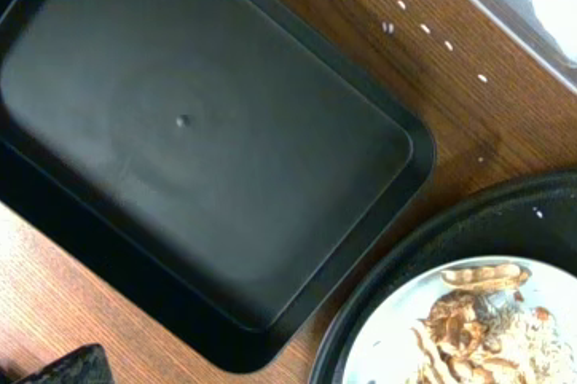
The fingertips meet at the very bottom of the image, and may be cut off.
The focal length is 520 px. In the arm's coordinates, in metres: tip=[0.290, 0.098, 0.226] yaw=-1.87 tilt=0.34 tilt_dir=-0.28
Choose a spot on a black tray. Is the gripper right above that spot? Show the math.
Black tray: pixel (105, 75)
Going straight down, the gripper lands at: (368, 199)
Gap right in the image ~ -0.165 m
Gap up in the image ~ 0.076 m
Image right, in the arm's axes = (cos(yaw), sin(yaw)) = (cos(-1.87), sin(-1.87)) = (-0.295, -0.956)
Image up, in the arm's axes = (-sin(yaw), cos(yaw)) = (0.956, -0.295)
Move = gap right * image right + gap up * image up = -0.165 * (-0.295, -0.956) + 0.076 * (0.956, -0.295) = (0.121, 0.135) m
Goal = tip + move = (0.290, 0.098) + (0.121, 0.135) = (0.411, 0.233) m
Distance to move = sqrt(0.121**2 + 0.135**2) = 0.181 m
Lined up (within 0.02 m)? 0.181 >= 0.02, so no
